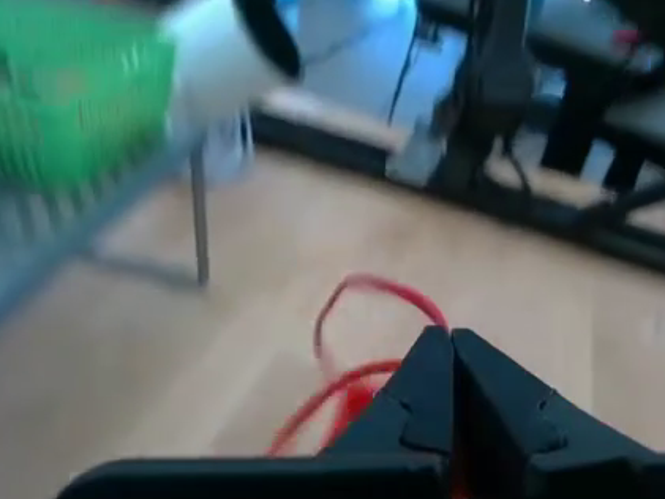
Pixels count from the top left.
For this image, is the point at (147, 146) less than 50 centimeters away from the camera? yes
Is the separation between the point at (564, 108) and the camera under 38 centimeters? no
How far is the point at (147, 146) located from the point at (75, 466)? 18.9 centimeters
What is the depth value of the point at (327, 11)? 448.7 centimeters
The point at (75, 466) or the point at (76, 231), farther from camera? the point at (75, 466)
What distance is the point at (638, 89) from the camera at? 74.6 centimeters
